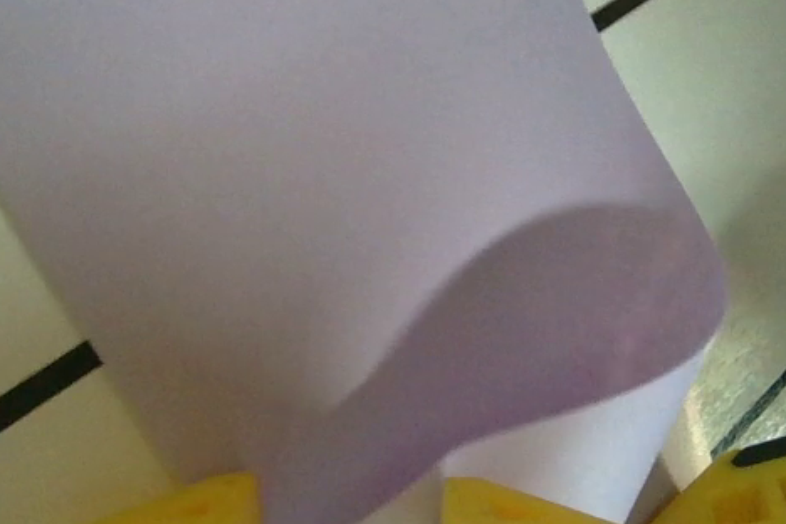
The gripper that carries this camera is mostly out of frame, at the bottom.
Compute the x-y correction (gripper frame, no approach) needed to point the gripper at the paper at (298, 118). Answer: left: 0.7 centimetres, then up: 4.9 centimetres
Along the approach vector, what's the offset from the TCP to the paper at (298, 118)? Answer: 2.6 centimetres
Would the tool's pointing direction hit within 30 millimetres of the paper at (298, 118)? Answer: no
